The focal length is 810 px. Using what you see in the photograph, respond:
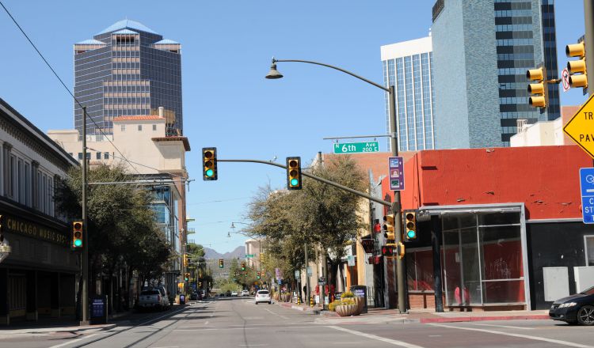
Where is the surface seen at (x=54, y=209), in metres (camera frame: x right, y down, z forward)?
(-16.36, 2.38, 54.62)

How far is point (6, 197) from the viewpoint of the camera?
1631 inches

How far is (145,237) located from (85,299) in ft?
71.6

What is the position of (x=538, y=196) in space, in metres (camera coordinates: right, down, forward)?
(10.36, 0.97, 34.69)

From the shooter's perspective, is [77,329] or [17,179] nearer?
[77,329]

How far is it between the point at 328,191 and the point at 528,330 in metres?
23.3

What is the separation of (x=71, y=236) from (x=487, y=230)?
1826 centimetres

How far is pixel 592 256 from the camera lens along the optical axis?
111 feet

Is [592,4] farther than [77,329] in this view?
No

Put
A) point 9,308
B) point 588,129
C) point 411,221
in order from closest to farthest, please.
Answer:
point 588,129, point 411,221, point 9,308

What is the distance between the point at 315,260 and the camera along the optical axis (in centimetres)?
6266

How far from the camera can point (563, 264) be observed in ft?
111

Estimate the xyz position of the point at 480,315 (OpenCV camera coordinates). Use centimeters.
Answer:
(720, 555, 3184)

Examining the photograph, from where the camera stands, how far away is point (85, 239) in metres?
37.8

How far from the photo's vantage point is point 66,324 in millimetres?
40438

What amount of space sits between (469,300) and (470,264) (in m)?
1.55

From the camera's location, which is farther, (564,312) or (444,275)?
(444,275)

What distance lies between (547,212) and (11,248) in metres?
24.3

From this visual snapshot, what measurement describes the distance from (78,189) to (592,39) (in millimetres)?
35550

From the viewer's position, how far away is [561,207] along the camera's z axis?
34469 millimetres

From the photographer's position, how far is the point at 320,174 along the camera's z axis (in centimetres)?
4716

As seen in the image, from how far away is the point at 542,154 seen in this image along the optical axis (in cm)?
3509

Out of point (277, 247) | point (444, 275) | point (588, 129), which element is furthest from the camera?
point (277, 247)
